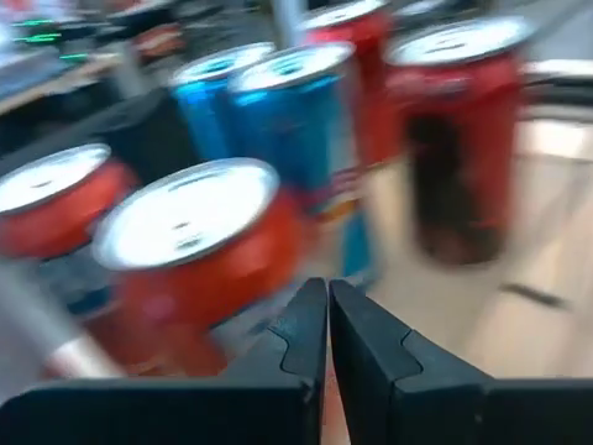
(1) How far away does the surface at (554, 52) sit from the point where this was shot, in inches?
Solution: approx. 107.1in
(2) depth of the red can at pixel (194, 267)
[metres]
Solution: approx. 0.122m
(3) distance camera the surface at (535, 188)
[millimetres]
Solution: approx. 279mm
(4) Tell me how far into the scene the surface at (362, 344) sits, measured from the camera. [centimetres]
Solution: approx. 7.1cm
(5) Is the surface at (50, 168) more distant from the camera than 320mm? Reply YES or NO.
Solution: NO
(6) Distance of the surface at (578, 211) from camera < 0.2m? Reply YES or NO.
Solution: NO
